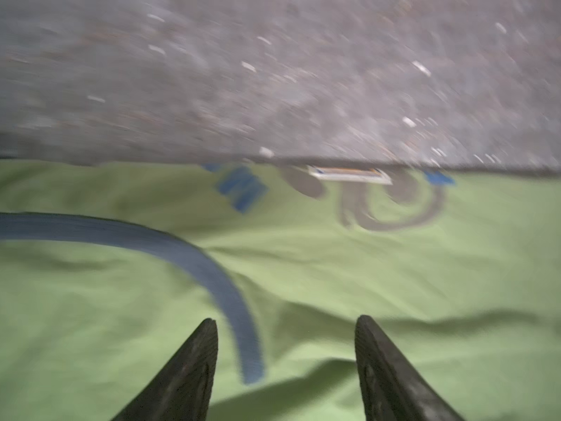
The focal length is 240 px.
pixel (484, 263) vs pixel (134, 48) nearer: Pixel (134, 48).
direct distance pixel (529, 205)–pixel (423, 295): 14.6 centimetres.
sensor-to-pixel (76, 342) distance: 16.6 centimetres.
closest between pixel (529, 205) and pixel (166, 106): Pixel (166, 106).
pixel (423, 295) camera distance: 20.3 centimetres.
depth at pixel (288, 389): 18.5 centimetres.
